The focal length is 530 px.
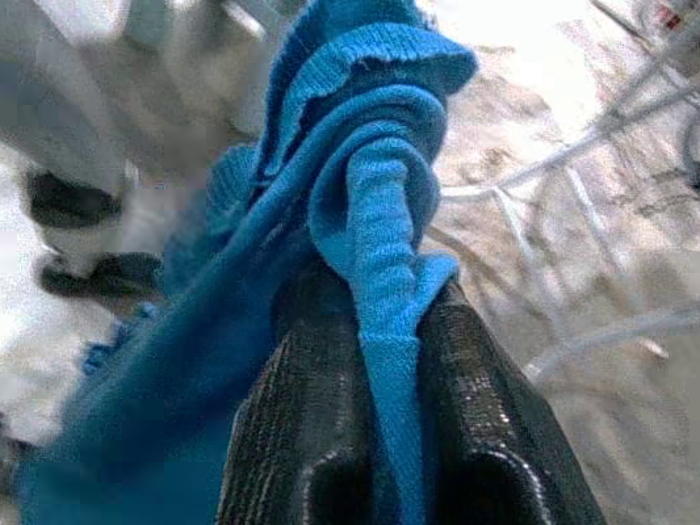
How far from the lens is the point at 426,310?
7.1 centimetres

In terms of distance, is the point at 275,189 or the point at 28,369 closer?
the point at 275,189

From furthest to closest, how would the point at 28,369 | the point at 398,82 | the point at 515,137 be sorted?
the point at 515,137
the point at 28,369
the point at 398,82

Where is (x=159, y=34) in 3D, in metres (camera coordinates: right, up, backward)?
(-0.351, 0.419, -0.962)

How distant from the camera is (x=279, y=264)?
9.2cm

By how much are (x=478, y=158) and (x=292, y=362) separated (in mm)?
1115

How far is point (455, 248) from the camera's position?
40.33 inches

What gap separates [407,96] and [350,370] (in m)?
0.044

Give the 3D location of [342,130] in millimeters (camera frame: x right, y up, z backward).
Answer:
(-1, 20, -82)

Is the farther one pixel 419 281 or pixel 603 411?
pixel 603 411

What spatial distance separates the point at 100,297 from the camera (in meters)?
0.808

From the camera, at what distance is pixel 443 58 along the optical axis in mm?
86

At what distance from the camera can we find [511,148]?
115.8 centimetres

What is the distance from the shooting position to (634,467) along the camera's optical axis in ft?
3.259

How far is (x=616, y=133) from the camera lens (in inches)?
34.16

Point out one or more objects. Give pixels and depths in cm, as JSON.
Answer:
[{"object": "bunched blue cloth", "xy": [372, 221], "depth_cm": 7.3}]
